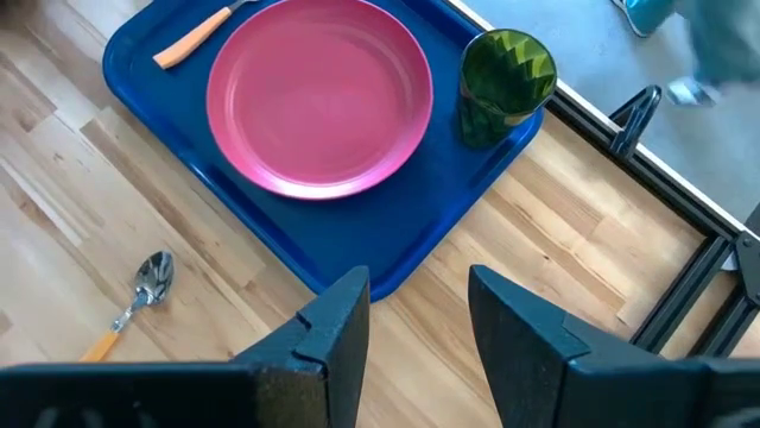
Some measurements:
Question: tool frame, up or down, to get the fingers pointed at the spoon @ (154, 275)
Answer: Down.

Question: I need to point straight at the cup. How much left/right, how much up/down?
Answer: 11.2 cm right; 5.3 cm up.

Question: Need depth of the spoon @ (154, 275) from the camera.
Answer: About 41.3 cm.

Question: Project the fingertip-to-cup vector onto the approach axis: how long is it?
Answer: About 32.5 cm.

